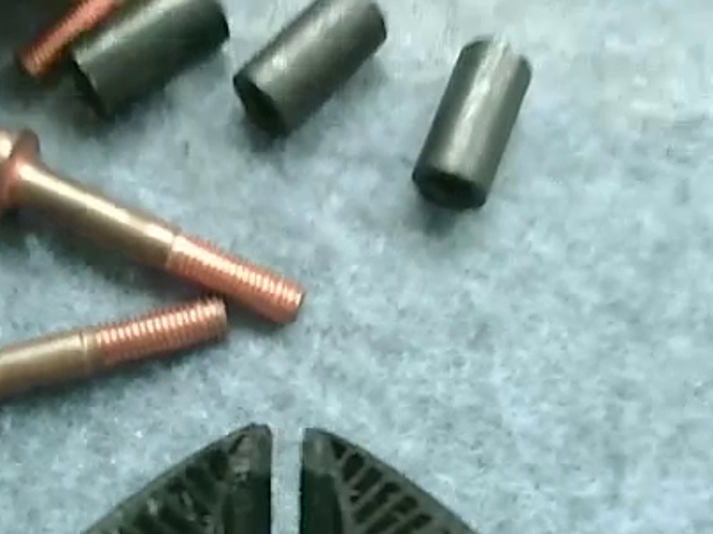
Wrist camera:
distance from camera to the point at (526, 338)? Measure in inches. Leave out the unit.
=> 7.2
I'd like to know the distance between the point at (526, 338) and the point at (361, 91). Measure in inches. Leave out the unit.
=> 2.8
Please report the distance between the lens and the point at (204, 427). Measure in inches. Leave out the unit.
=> 6.6
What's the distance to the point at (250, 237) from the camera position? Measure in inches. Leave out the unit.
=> 7.1
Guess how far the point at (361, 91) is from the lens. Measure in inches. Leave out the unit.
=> 7.6
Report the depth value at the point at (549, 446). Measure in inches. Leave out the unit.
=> 7.0
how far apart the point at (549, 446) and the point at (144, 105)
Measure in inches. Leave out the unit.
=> 4.7
